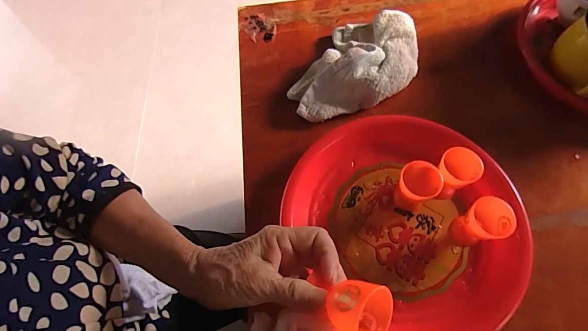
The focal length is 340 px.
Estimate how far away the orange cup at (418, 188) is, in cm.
37.6
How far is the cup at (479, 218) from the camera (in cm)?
36.4
